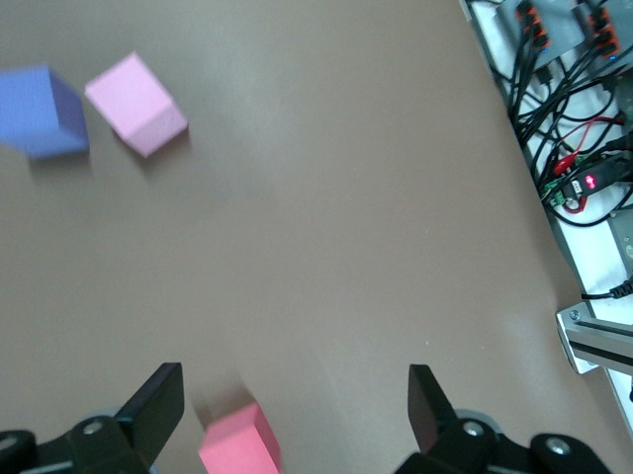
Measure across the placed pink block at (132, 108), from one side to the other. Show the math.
Real size ≈ 6.2 cm
Edge pixels: (111, 126), (161, 85)
Size in pixels = √((161 - 111)² + (126 - 85)²) = 65 px
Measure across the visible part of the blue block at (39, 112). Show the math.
Real size ≈ 9.2 cm
Edge pixels: (32, 66), (47, 157)
Size in pixels = √((47 - 32)² + (157 - 66)²) = 92 px
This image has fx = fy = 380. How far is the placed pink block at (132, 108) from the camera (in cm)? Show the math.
Depth = focal length × real size / size in pixels = 380 × 6.2 / 65 = 36.2 cm
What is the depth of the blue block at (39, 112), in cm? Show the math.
Depth = focal length × real size / size in pixels = 380 × 9.2 / 92 = 38.0 cm
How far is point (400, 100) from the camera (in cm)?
46.1
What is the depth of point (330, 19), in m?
0.46
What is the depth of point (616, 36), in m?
0.45
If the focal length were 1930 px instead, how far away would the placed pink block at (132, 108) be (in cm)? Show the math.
Depth = focal length × real size / size in pixels = 1930 × 6.2 / 65 = 184.1 cm
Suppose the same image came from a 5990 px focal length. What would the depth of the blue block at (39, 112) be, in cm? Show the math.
Depth = focal length × real size / size in pixels = 5990 × 9.2 / 92 = 599.0 cm
